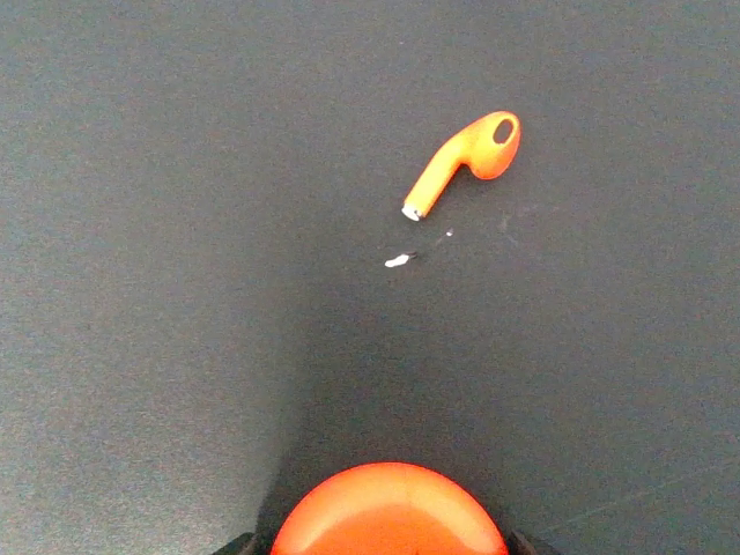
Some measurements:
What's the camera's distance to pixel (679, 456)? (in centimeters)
About 11.3 centimeters from the camera.
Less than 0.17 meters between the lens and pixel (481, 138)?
yes
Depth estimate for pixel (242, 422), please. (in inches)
I'd estimate 4.5 inches.
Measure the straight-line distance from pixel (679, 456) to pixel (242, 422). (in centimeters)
Looks like 10.1 centimeters.
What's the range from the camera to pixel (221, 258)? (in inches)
Its depth is about 4.8 inches.
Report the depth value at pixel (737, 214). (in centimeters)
Maybe 12.3 centimeters.
